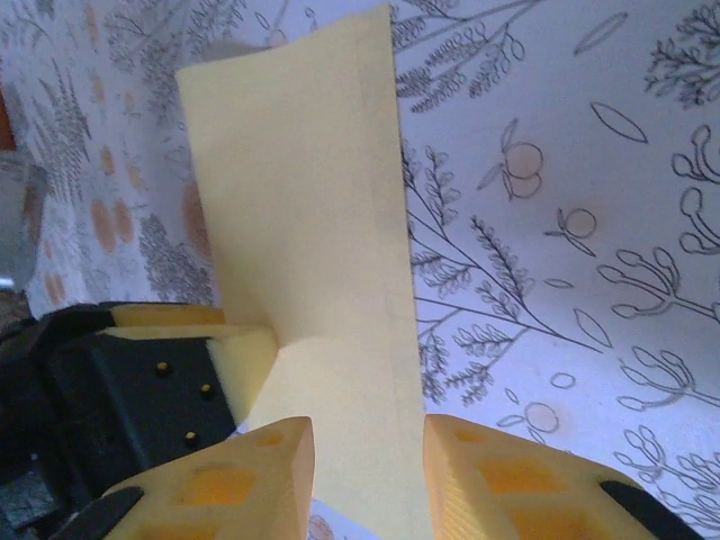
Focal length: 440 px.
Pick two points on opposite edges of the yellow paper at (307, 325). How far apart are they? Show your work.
Actual span ≈ 19.4 cm
Edges: (283, 47), (323, 501)
Span in pixels = √((323 − 283)² + (501 − 47)²) = 456 px
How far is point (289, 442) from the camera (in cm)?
7.7
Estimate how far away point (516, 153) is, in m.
0.108
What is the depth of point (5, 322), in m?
0.601
